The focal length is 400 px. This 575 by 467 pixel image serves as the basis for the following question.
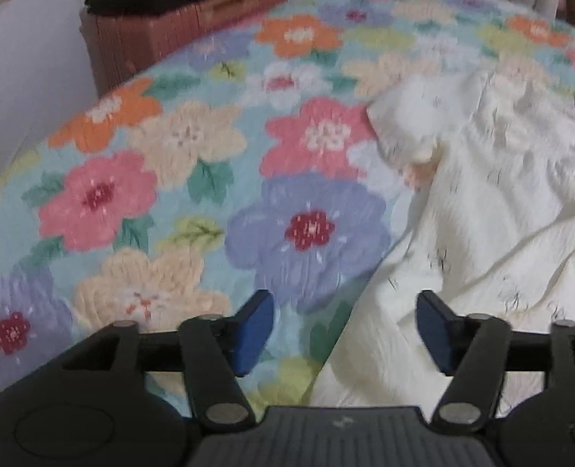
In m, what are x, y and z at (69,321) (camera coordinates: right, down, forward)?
(-0.213, 0.086, 0.336)

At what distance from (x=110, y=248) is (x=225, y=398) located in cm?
36.3

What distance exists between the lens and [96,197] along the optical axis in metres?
0.437

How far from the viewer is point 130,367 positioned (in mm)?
81

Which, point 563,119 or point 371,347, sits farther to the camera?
point 563,119

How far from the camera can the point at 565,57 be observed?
62.1 cm

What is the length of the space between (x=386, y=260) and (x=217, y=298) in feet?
0.516

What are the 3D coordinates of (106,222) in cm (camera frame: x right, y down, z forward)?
(-20.3, -1.0, 41.0)

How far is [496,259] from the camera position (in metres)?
0.337

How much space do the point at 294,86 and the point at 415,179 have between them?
243 millimetres

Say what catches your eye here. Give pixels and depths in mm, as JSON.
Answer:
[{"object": "brown suitcase", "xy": [177, 27], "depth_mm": 672}, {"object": "bedspread", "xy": [177, 176], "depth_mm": 449}]

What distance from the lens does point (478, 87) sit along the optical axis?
501mm

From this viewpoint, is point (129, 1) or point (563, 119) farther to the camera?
point (129, 1)

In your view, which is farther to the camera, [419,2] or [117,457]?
[419,2]

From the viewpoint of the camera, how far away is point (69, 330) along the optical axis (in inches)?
13.01

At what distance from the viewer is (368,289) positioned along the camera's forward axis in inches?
13.23

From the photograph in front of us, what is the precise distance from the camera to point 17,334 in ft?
1.070

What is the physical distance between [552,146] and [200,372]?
0.519 m
